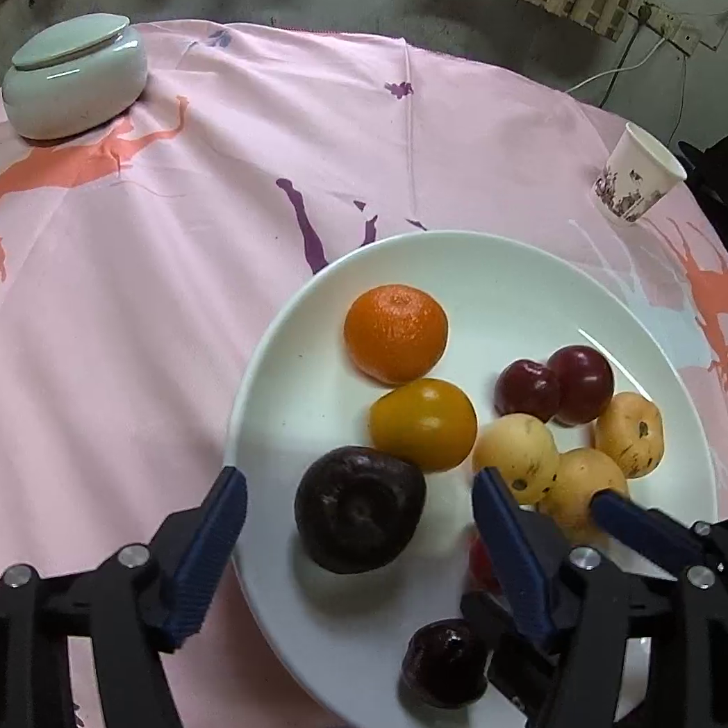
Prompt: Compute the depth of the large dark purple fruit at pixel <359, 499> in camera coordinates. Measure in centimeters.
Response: 14.4cm

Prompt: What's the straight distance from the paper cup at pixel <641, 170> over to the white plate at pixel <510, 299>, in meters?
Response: 0.208m

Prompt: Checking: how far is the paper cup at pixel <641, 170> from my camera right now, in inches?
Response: 10.9in

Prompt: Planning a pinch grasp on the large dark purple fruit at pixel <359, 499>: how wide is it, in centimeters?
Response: 4.5cm

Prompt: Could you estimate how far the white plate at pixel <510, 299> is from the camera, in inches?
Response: 9.0in

